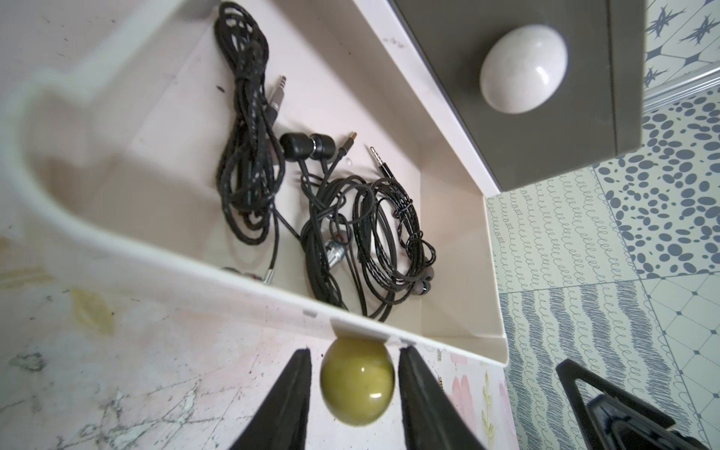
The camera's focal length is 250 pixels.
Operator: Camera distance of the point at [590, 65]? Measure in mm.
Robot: It's about 106 millimeters away.
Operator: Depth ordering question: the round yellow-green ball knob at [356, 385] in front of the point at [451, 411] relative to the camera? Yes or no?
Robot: no
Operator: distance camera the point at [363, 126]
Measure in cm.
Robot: Approximately 18.0 centimeters.
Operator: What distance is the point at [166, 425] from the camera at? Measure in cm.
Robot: Roughly 12.9 centimeters.
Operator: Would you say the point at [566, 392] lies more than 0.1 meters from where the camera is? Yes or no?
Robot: yes
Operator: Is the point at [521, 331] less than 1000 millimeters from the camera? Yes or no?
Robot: yes
